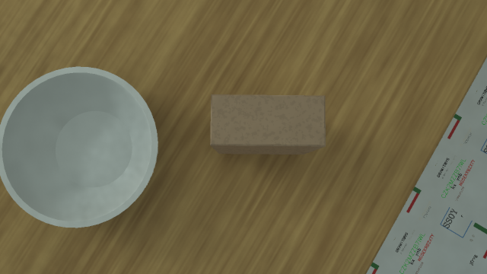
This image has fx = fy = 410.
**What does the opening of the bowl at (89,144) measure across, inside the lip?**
about 98 millimeters

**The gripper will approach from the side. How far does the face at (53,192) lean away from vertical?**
about 42°

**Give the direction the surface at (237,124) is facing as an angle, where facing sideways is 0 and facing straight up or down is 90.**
about 90°

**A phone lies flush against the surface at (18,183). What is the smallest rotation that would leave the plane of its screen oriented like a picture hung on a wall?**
about 18°

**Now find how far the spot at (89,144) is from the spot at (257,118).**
about 144 millimeters

